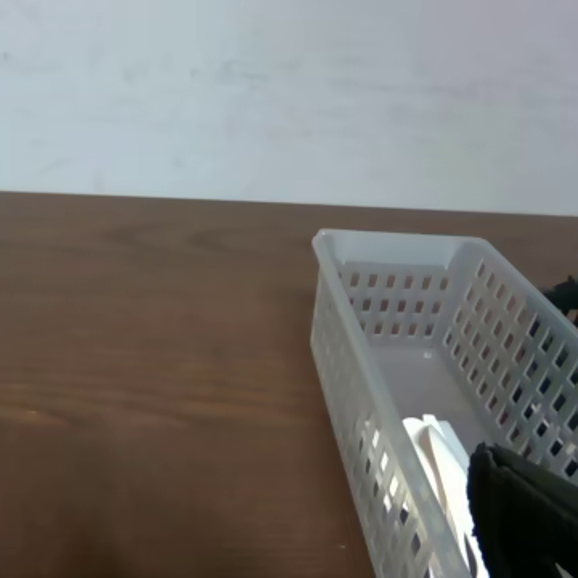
Say whether the white bin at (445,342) is less than 20 in from the pincer tips.
[1] No
[2] Yes

[2]

